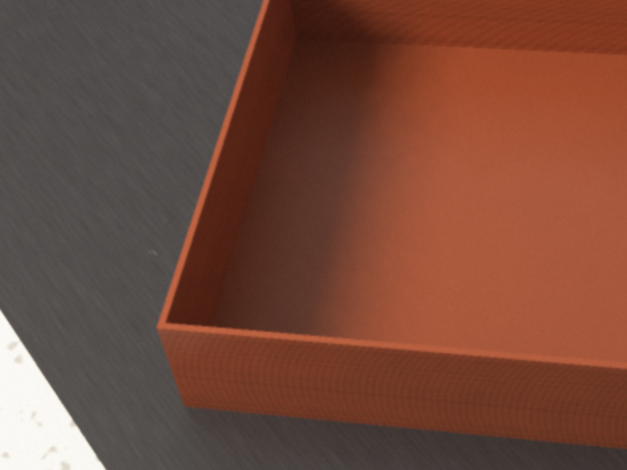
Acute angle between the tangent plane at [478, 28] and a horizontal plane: 90°
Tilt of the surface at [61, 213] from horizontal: 0°
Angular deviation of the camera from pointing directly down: 40°
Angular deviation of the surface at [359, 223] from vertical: 90°
